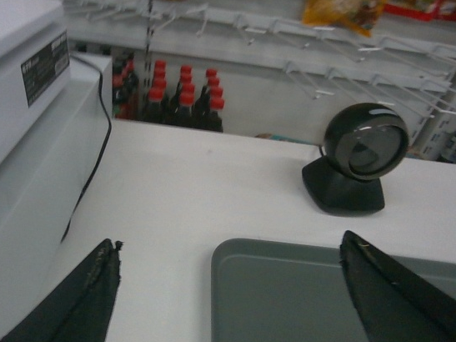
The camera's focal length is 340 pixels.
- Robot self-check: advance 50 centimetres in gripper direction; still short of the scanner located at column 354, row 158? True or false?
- False.
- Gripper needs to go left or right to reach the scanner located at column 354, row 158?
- Right.
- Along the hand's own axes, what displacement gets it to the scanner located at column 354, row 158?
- 18.8 centimetres to the right / 12.4 centimetres down / 28.3 centimetres forward.
